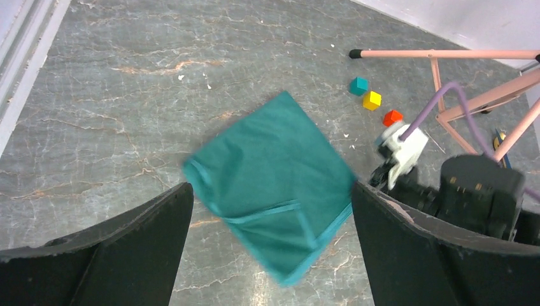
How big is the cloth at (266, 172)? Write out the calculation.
True span ≈ 24.6 cm
Edges: (229, 128), (326, 244)
Apparent span = sqrt((326 - 229)^2 + (244 - 128)^2) = 151 px
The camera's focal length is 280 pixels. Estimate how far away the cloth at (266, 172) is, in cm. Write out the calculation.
Depth = focal length * true span / apparent span = 280 * 24.6 / 151 = 45.6 cm
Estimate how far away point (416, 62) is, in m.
0.659
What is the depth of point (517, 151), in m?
0.696
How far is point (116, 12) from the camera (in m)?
0.445
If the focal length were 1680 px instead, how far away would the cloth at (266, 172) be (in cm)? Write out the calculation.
Depth = focal length * true span / apparent span = 1680 * 24.6 / 151 = 273.7 cm
